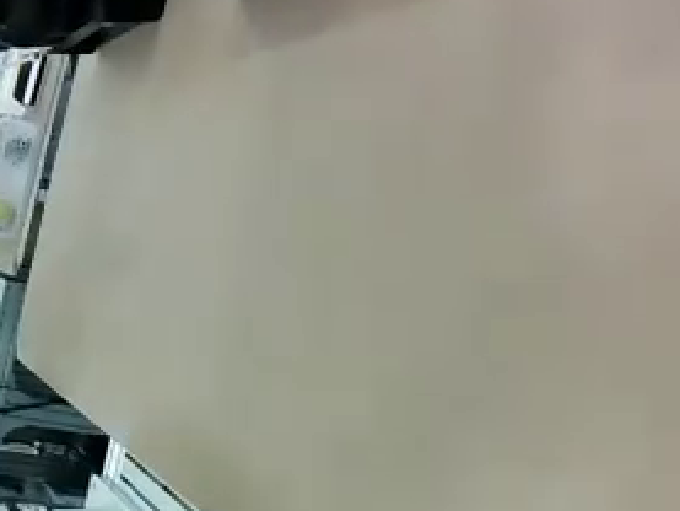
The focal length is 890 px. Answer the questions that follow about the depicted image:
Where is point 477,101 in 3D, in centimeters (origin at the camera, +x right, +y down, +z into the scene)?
(6.9, -7.6, 43.2)

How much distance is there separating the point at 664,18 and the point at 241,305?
0.349 m

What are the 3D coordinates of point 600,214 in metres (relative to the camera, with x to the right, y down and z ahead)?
(0.105, -0.018, 0.351)

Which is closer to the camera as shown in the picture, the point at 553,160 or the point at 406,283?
the point at 553,160

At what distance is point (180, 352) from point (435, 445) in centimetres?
30.8

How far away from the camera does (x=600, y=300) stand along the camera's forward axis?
1.118 feet

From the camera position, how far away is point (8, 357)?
1.905 meters

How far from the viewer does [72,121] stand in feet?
3.633

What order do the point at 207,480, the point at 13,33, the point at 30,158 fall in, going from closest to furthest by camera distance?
the point at 207,480 → the point at 13,33 → the point at 30,158

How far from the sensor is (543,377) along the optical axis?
357 mm

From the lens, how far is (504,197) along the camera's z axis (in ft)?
1.322

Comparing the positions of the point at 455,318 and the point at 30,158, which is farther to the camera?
the point at 30,158

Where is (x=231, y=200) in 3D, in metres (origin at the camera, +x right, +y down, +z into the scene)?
(-0.078, -0.041, 0.649)

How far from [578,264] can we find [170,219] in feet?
1.489

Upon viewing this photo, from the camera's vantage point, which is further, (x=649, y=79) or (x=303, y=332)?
(x=303, y=332)

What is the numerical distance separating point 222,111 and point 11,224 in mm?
1373

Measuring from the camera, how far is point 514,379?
1.217ft

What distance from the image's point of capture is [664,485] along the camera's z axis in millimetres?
294

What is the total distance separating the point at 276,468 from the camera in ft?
1.677

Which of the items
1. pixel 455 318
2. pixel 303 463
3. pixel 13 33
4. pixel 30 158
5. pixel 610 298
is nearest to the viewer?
pixel 610 298

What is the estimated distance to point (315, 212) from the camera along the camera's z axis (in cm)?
54.1

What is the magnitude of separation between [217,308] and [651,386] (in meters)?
0.377

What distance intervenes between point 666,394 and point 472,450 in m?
0.104
